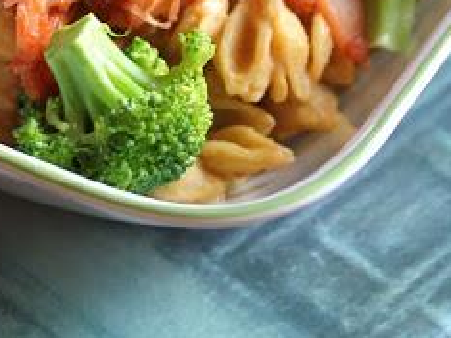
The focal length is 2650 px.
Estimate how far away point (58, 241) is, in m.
0.64
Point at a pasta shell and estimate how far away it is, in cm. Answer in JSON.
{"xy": [246, 47], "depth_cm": 62.2}
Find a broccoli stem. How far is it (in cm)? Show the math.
Pixel: (93, 72)
Endpoints: (70, 27), (110, 110)
Size in pixels = √((110 − 70)² + (110 − 27)²) = 92 px
Actual size ≈ 2.1 cm
Distance from the camera = focal length × actual size ÷ size in pixels = 2650 × 2.1 ÷ 92 = 60.5 cm
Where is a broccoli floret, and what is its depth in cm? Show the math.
Pixel: (119, 108)
Endpoints: (22, 110), (210, 108)
Size in pixels = √((210 − 22)² + (110 − 108)²) = 188 px
Actual size ≈ 4.2 cm
Distance from the camera = focal length × actual size ÷ size in pixels = 2650 × 4.2 ÷ 188 = 59.2 cm
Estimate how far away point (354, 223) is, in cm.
63.6
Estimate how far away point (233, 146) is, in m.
0.61
